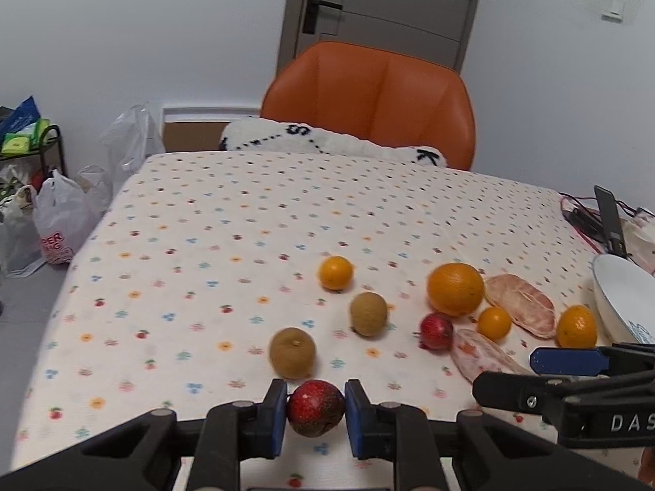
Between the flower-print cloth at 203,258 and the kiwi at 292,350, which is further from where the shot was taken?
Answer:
flower-print cloth
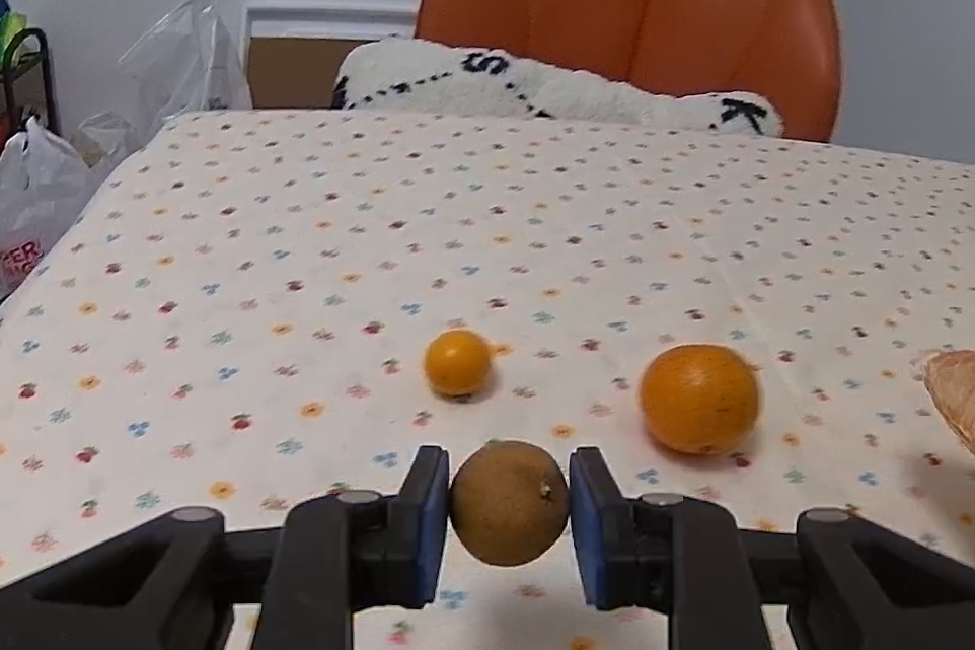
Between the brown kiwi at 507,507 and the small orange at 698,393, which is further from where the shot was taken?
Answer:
small orange
